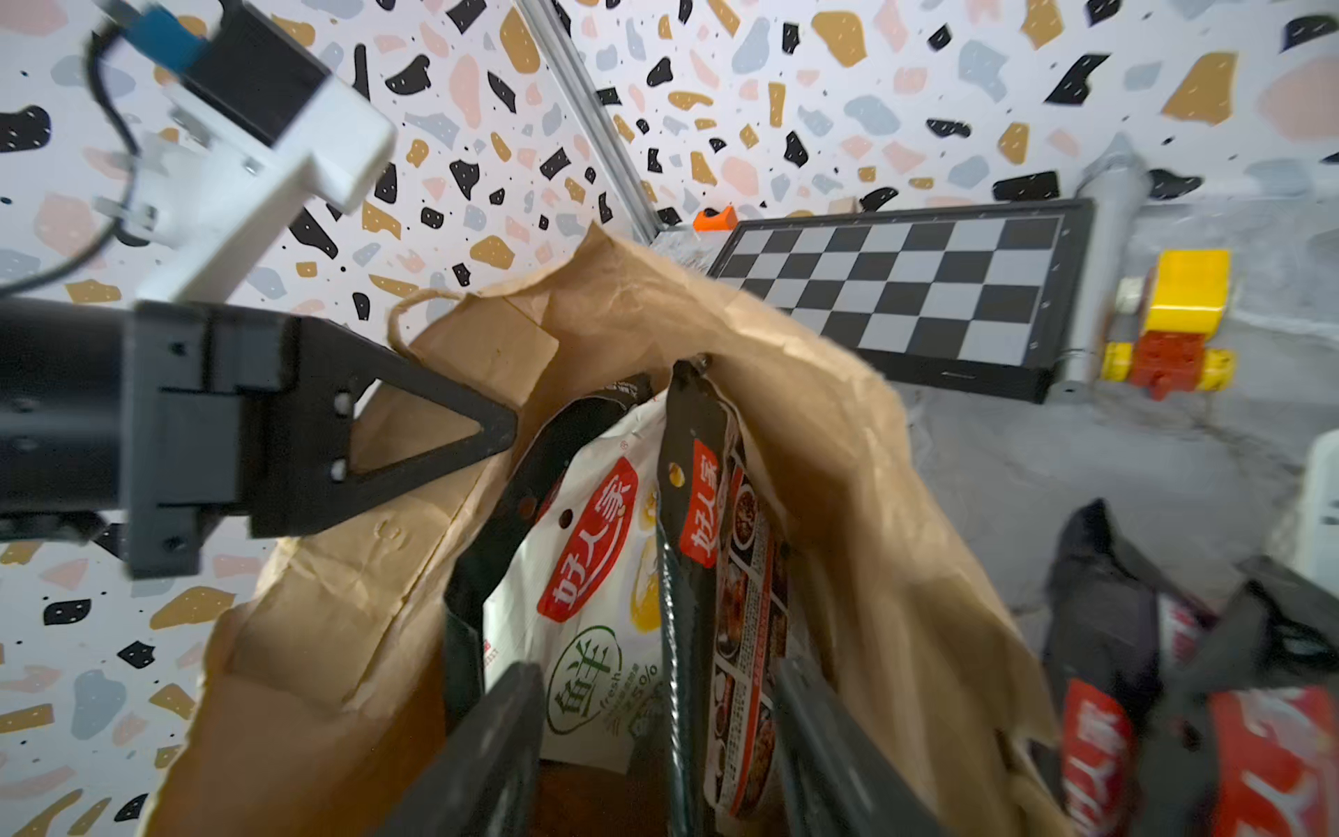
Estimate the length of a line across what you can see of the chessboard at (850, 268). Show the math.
True size ≈ 35.2 cm
Edges: (723, 249), (1070, 303)
Size in the image = √((1070 − 723)² + (303 − 249)²) = 351 px
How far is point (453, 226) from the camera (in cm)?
60.2
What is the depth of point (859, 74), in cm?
48.8
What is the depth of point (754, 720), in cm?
16.4
